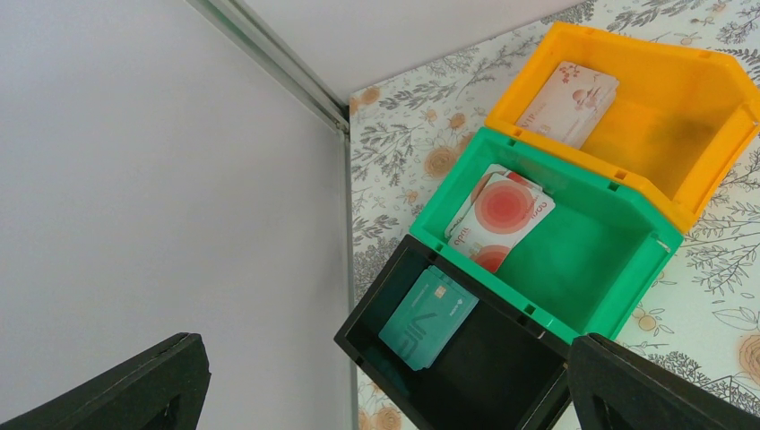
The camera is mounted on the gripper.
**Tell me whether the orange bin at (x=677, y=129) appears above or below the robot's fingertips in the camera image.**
Above

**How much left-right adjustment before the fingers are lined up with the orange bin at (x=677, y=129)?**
Right by 26 cm

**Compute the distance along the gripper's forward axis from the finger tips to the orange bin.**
28 cm

